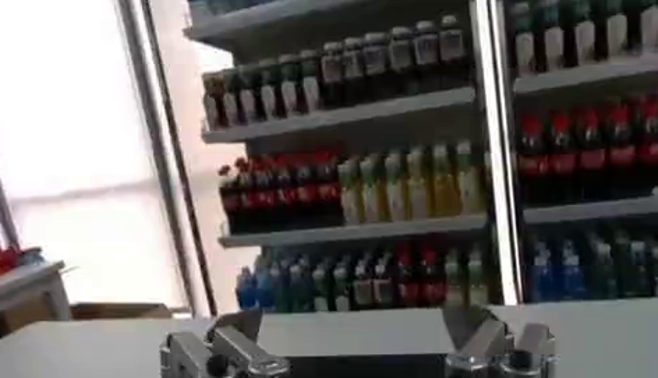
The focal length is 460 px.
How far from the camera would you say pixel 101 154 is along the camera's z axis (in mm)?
2560

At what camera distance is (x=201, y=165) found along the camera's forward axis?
2345mm

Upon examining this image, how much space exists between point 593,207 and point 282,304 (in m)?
0.995

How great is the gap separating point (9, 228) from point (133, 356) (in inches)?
110.33

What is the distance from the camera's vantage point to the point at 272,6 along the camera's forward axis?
147.7cm

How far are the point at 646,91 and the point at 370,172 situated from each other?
0.896 meters

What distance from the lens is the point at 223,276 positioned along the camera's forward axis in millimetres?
2415

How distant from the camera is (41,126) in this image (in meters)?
2.658

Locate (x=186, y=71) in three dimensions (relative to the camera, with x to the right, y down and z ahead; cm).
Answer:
(-69.0, -56.1, 228.6)

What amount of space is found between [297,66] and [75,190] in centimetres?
182.8

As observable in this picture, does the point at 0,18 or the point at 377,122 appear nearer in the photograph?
the point at 377,122

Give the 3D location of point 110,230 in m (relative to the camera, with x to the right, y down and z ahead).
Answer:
(-1.237, 0.240, 2.636)

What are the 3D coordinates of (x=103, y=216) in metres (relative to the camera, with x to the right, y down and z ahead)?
(-1.273, 0.160, 2.634)

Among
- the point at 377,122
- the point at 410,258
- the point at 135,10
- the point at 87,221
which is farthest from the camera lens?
the point at 87,221

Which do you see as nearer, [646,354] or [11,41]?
[646,354]

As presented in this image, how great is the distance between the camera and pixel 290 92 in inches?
58.42

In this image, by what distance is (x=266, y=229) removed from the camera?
5.033 feet

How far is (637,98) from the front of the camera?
1.331 metres

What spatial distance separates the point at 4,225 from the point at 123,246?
2.880 feet

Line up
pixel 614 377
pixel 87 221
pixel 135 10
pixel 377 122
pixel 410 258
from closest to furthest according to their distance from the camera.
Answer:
pixel 614 377
pixel 410 258
pixel 377 122
pixel 135 10
pixel 87 221

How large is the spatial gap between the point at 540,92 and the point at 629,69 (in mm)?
316

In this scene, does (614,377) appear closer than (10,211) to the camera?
Yes

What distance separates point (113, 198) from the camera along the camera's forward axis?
8.494 ft
